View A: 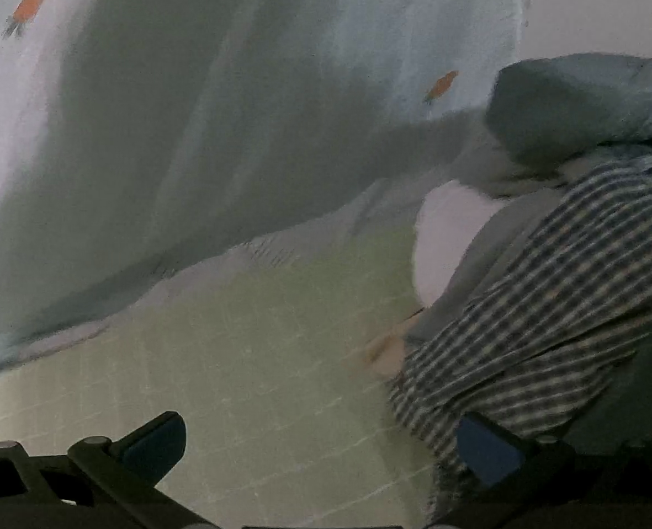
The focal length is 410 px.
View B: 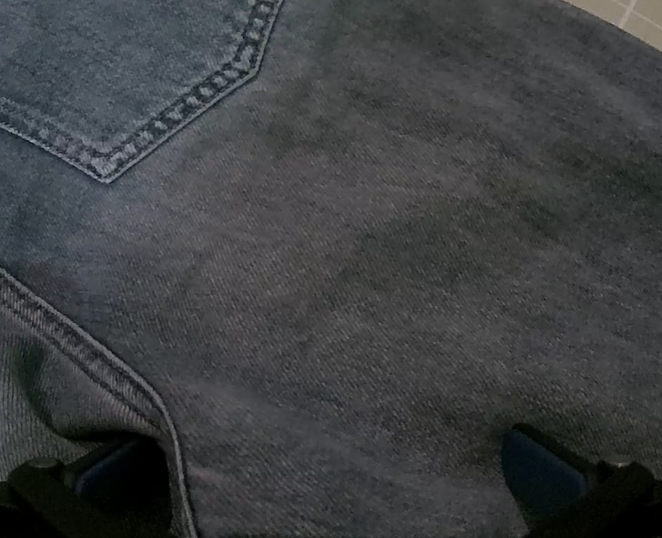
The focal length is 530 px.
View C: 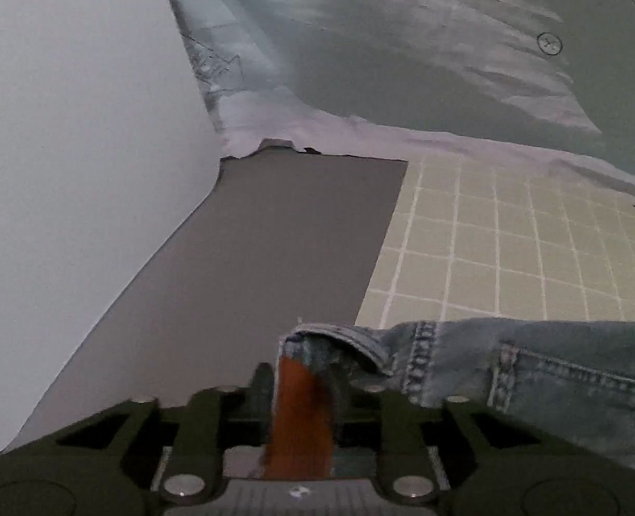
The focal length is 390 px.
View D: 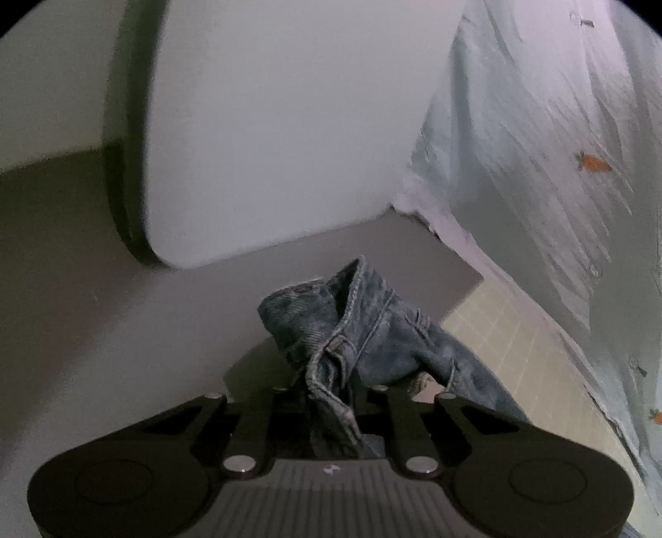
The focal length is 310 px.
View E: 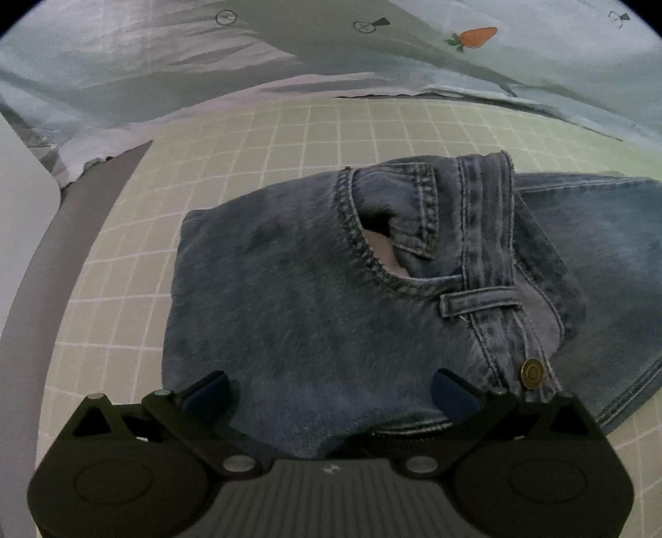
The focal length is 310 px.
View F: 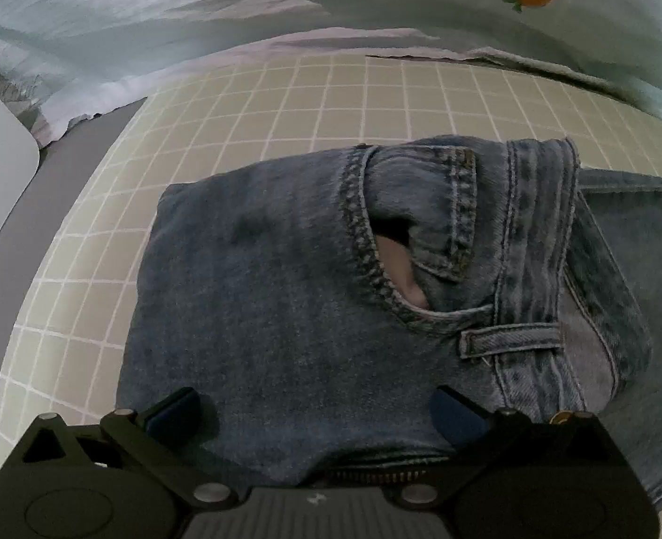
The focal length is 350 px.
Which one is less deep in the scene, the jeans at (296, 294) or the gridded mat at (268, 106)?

The jeans

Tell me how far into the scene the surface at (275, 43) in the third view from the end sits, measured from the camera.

16.9 cm

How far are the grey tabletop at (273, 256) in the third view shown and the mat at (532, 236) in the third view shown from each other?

21.5 cm

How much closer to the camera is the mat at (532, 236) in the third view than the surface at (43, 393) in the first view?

9.1 cm

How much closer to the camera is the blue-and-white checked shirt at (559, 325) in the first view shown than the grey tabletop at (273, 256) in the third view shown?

8.6 cm

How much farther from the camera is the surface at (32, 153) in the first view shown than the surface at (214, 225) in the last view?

12.5 cm

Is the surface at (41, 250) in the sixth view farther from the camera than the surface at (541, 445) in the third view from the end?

Yes

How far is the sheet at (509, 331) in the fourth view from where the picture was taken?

37.9 cm

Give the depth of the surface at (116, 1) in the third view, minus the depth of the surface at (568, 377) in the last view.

10.0 cm

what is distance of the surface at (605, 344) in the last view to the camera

14.1 cm

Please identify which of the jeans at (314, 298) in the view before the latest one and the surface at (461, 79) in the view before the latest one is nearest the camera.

The jeans at (314, 298) in the view before the latest one

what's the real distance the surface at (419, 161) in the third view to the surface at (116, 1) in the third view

32.5 cm

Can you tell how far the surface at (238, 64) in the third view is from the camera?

38.4 cm

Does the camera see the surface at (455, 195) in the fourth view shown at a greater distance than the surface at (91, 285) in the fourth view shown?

Yes

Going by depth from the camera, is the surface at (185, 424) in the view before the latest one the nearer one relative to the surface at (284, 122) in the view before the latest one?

Yes

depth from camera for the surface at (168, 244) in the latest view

18.5 cm

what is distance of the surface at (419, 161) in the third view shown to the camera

38.5 cm

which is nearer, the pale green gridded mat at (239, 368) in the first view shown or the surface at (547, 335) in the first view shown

The surface at (547, 335) in the first view shown

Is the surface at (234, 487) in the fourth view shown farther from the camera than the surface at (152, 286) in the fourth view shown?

No

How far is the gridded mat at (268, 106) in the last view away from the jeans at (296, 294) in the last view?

21.8 cm

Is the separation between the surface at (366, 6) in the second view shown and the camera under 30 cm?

Yes

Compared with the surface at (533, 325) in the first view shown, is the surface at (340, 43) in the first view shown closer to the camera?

No

